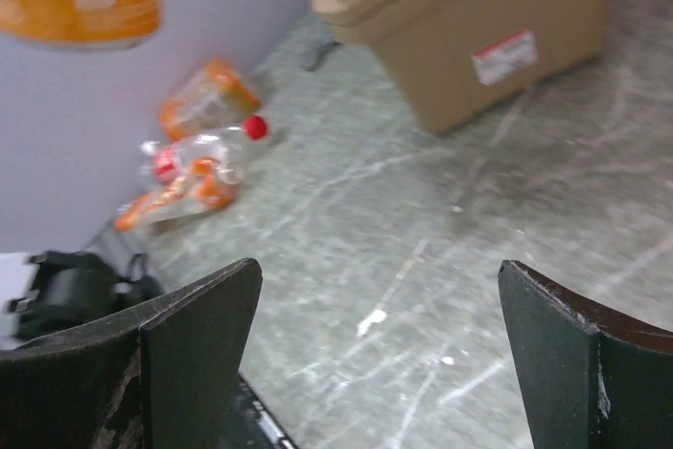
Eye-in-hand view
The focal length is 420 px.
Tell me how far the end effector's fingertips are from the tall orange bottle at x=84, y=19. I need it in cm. 14.4
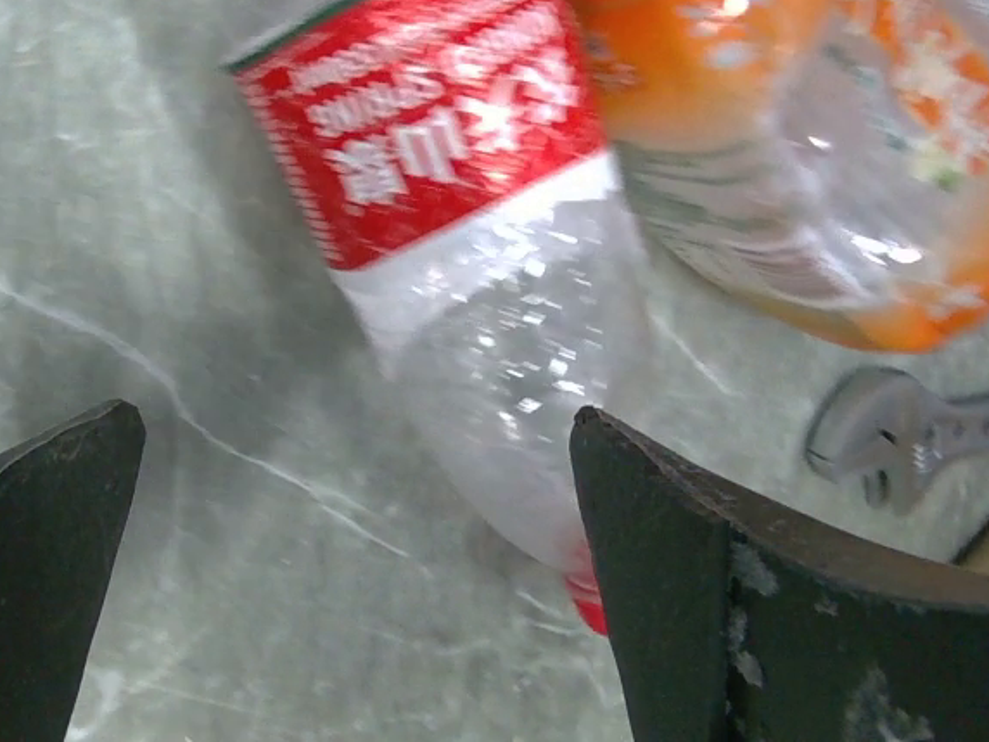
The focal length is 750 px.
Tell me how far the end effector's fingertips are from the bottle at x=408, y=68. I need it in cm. 6.7
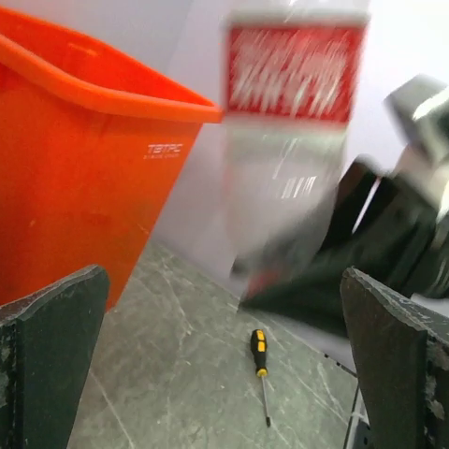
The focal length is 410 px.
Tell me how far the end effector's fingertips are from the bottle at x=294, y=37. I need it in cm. 10.6
